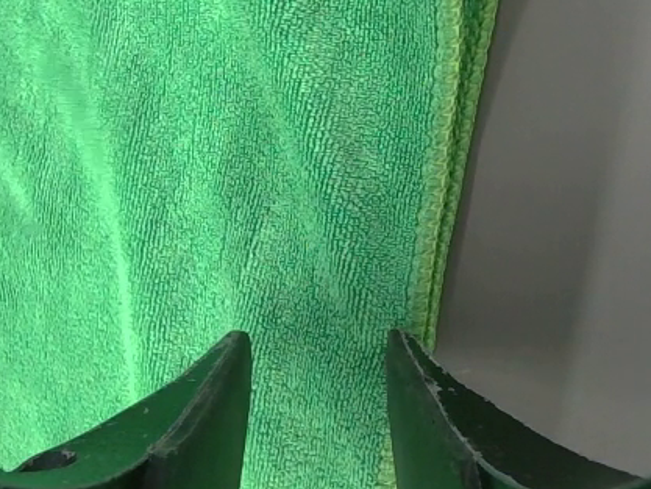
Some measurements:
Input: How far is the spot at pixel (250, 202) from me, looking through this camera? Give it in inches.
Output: 6.3 inches
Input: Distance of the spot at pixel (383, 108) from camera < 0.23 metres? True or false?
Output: true
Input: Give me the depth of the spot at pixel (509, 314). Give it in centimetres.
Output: 13.9 centimetres
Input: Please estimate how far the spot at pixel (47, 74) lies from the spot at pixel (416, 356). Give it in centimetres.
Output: 13.8 centimetres
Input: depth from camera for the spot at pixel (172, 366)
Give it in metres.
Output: 0.177 metres
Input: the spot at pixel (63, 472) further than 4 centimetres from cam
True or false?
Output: true
